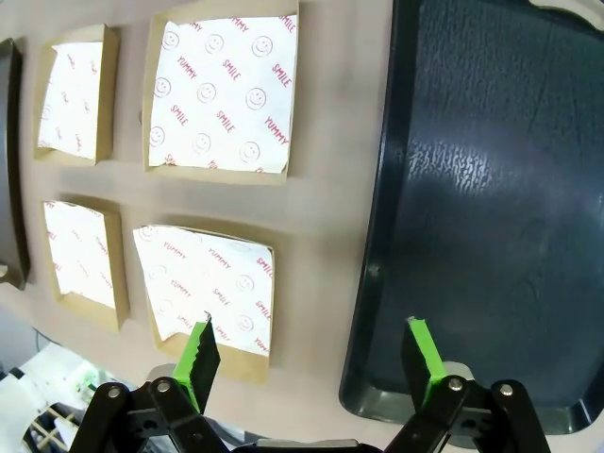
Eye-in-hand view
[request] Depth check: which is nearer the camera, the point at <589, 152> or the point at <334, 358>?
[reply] point at <589, 152>
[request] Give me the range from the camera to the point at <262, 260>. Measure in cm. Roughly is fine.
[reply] 30
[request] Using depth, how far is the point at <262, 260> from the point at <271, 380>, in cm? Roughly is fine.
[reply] 14
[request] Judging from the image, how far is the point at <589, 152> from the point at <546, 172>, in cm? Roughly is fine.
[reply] 5
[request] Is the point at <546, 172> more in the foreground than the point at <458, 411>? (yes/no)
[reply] No.
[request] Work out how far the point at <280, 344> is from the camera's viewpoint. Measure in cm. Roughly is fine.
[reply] 32
